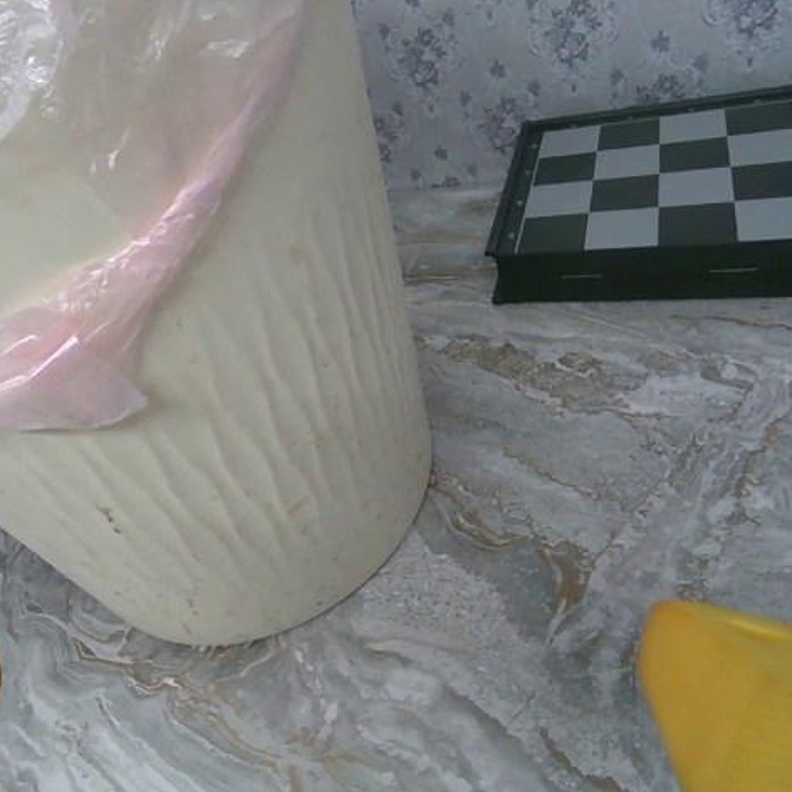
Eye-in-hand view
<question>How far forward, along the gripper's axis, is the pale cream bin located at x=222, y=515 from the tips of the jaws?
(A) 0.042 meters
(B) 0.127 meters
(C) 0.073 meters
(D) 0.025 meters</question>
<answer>B</answer>
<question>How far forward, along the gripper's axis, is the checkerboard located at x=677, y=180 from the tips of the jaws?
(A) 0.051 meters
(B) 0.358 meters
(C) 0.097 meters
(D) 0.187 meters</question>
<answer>B</answer>
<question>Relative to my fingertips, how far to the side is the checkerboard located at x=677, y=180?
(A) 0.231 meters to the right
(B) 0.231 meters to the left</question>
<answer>A</answer>
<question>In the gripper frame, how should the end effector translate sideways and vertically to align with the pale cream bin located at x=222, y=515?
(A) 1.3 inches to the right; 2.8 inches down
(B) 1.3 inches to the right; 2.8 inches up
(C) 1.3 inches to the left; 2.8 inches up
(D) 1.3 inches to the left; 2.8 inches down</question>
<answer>D</answer>
